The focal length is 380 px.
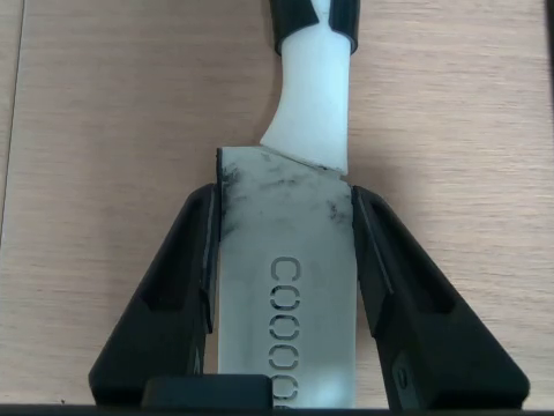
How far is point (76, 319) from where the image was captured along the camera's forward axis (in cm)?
14.5

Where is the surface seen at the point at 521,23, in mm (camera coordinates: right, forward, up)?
(106, 171, 81)

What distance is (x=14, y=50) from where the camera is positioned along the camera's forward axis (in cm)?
16.1

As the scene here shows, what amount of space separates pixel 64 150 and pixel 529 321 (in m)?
0.206

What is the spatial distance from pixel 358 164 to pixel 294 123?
41 mm

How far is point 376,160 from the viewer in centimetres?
16.6

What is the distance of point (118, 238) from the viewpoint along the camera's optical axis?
0.497ft

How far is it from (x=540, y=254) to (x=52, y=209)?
20.4cm

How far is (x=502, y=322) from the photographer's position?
161mm

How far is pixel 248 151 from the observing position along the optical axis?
131mm

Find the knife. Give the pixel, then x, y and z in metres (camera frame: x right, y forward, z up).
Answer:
(282, 277), at (0.001, 0.119, -0.022)

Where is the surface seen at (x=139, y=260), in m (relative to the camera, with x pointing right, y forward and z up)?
(-0.056, 0.151, -0.021)

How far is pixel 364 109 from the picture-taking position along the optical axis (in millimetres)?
168

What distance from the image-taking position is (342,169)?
13.4cm

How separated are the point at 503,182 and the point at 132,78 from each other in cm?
16.8
